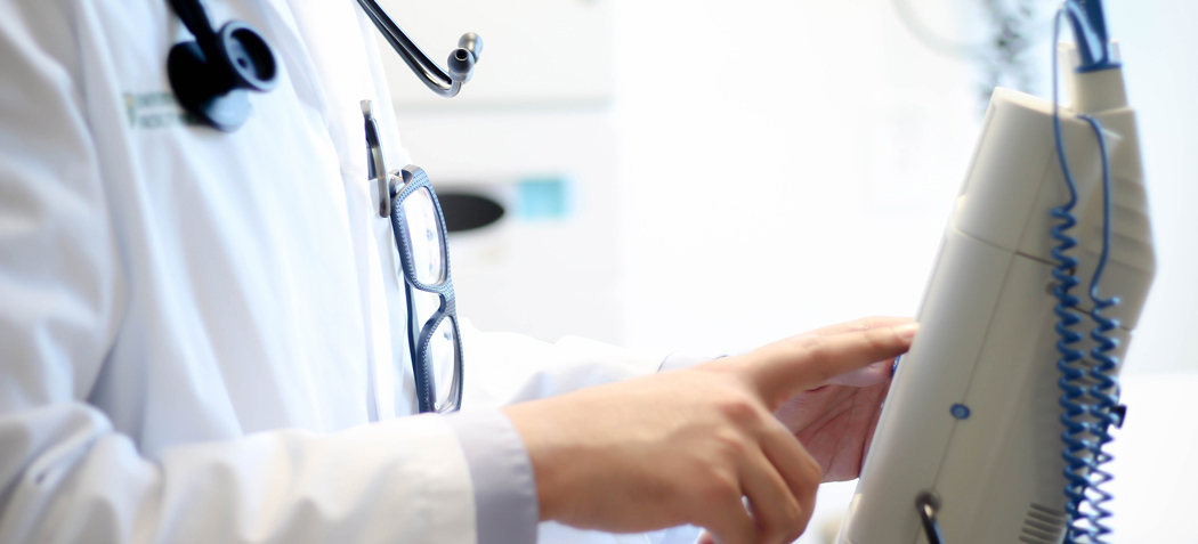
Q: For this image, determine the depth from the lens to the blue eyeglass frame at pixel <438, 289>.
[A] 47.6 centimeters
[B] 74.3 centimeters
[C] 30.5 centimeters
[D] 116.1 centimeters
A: A
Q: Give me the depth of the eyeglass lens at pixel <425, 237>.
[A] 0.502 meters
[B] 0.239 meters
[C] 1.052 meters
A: A
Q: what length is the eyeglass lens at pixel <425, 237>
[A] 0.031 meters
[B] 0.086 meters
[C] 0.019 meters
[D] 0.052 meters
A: D
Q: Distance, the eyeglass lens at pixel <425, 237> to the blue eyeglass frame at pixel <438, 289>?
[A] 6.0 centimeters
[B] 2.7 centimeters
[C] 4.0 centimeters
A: C
